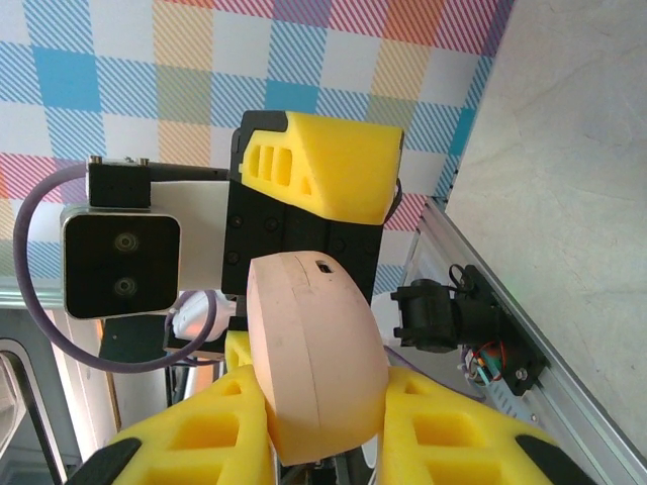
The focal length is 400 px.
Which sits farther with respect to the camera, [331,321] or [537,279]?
[537,279]

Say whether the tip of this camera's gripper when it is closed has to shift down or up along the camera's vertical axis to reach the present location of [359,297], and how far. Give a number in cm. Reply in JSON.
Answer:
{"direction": "up", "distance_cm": 2.3}

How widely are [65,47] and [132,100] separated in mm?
111

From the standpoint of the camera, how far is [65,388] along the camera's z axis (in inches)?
139.44

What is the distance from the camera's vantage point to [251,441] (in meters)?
0.062

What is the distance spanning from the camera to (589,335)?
0.399 m

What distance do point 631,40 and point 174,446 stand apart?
50.5 cm

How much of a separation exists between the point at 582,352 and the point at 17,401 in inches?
169.06

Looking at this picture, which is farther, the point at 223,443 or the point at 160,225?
the point at 160,225

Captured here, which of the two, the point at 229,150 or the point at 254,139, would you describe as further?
the point at 229,150

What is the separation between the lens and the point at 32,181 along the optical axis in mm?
689

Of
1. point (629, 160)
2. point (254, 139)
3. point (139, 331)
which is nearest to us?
point (254, 139)

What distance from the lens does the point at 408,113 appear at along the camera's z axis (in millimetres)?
701

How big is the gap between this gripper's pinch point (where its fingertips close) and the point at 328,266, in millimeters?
30

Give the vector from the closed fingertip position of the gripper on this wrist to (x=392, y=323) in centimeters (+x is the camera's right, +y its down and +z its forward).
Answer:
(9.4, 6.9, 42.3)

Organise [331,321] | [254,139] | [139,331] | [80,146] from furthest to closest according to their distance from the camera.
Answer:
[139,331] → [80,146] → [254,139] → [331,321]

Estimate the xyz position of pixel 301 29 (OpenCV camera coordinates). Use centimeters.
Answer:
(-2.6, -33.2, 61.1)

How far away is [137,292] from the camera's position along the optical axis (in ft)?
0.514

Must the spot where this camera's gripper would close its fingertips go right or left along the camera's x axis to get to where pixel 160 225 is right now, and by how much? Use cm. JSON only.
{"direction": "left", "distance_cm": 6.4}

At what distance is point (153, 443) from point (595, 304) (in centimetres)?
45.2

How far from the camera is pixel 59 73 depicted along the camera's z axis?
0.606 m

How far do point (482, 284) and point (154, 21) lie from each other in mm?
620

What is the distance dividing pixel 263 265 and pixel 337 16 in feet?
2.045

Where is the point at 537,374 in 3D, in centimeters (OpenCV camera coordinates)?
(25.7, 15.3, 46.2)

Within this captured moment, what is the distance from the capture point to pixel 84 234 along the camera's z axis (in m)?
0.142

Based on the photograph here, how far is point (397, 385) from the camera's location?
8.1 centimetres

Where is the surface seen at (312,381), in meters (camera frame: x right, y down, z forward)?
(-0.001, 0.026, 0.074)
